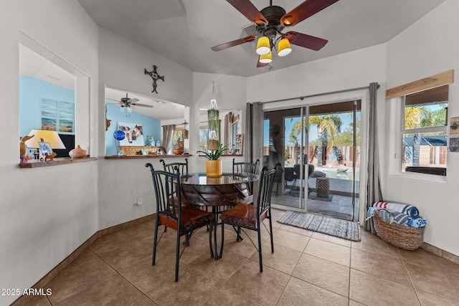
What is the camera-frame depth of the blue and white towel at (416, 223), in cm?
215.2
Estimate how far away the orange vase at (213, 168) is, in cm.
237.9
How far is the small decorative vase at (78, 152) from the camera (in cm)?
208.0
